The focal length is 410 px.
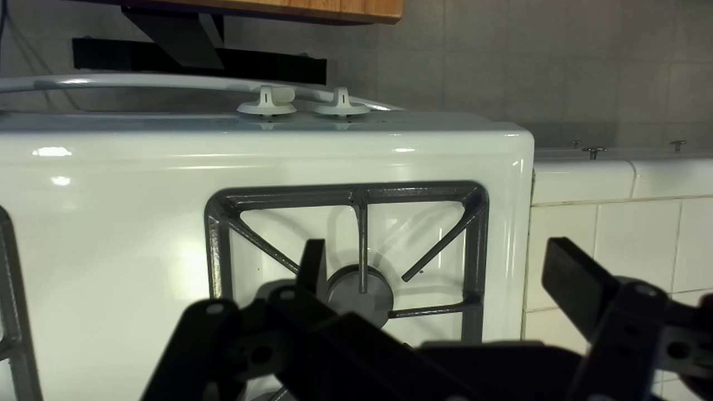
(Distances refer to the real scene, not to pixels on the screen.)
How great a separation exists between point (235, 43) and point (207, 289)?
0.907 metres

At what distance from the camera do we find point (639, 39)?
135.4 centimetres

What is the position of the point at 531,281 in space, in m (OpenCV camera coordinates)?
(0.173, 0.079, 0.413)

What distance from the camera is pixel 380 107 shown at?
0.454 m

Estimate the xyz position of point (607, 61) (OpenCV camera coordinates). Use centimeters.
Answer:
(81.2, -46.5, 133.9)

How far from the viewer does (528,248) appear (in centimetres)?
40.7

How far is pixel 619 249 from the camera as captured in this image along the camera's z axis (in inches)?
16.97

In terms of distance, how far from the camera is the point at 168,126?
13.05 inches

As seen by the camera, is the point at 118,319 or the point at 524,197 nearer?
the point at 118,319

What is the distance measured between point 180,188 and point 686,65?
1.736 meters

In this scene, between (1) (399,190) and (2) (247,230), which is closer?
(2) (247,230)

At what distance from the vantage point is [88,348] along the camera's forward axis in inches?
13.20

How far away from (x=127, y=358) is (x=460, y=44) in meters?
1.177

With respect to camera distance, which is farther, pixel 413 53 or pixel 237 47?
pixel 413 53

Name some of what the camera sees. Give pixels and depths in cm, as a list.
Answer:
- burner grate (345,195): 35.4 cm

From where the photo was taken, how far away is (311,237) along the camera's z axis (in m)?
0.383

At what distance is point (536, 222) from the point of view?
404 mm

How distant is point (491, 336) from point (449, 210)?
0.442 feet
